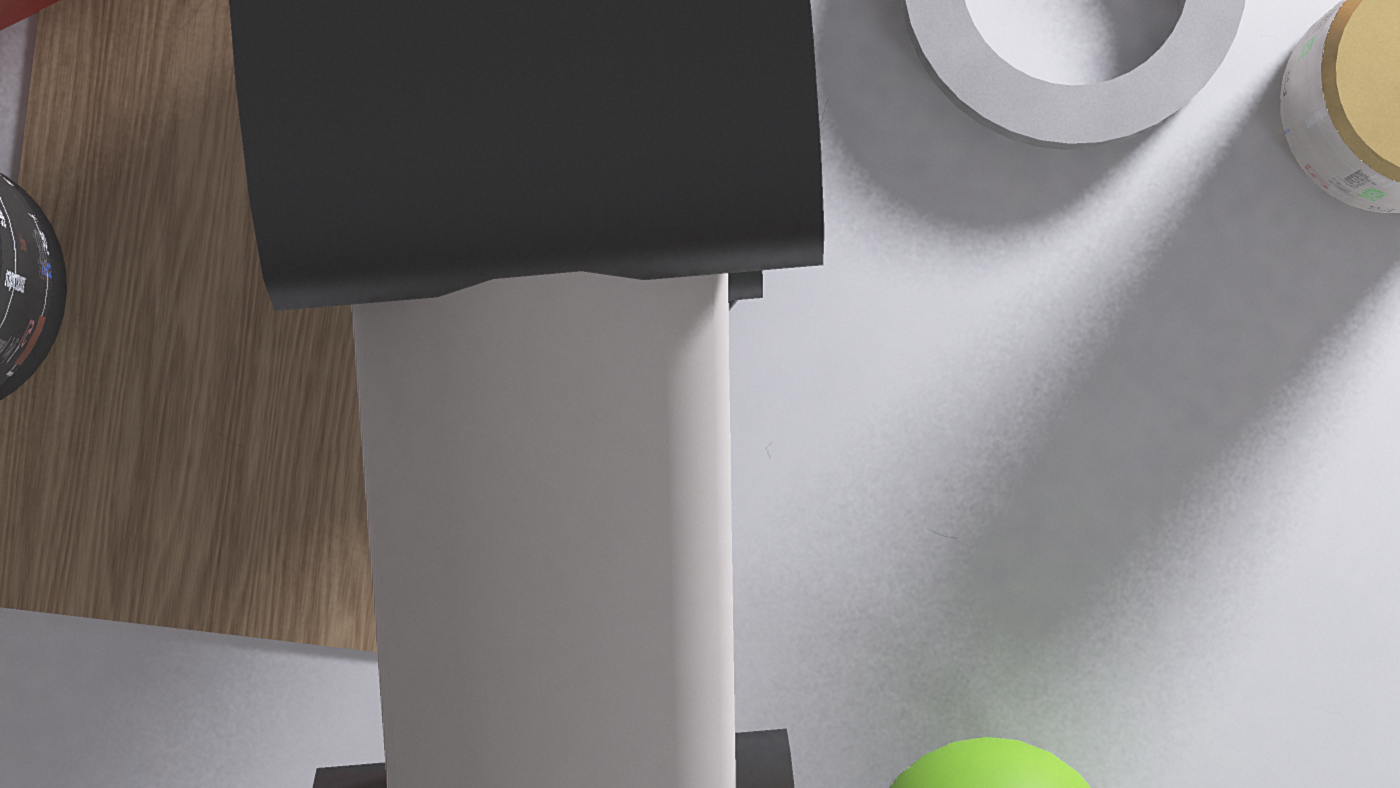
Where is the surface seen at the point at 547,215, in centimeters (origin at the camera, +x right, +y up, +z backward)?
(-2.9, 3.4, -91.2)

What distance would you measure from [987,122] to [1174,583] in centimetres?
16.7

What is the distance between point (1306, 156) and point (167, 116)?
0.380 m

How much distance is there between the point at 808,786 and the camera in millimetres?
1592

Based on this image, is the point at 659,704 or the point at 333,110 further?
the point at 659,704

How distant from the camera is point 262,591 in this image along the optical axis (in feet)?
5.222

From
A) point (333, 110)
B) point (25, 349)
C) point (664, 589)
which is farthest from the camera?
point (25, 349)

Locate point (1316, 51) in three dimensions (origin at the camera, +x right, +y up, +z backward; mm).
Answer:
(196, 109, -1513)

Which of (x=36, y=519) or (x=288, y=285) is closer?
(x=288, y=285)

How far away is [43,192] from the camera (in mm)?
1596

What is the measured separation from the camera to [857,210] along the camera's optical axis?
1.599 meters

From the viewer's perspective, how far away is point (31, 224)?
153.0cm

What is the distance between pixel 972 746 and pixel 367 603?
21.0cm

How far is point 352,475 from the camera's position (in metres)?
1.593

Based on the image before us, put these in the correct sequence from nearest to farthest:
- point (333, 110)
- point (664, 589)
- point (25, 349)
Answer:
point (333, 110)
point (664, 589)
point (25, 349)

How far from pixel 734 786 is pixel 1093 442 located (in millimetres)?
551

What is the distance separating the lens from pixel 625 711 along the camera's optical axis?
1006 millimetres

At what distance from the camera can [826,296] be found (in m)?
1.598

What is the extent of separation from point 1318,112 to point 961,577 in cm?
20.3

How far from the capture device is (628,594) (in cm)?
98.7

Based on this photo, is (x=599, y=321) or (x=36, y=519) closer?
(x=599, y=321)

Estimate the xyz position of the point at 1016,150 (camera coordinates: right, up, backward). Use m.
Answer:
(0.106, 0.082, -1.600)

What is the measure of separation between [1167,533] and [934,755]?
118 millimetres
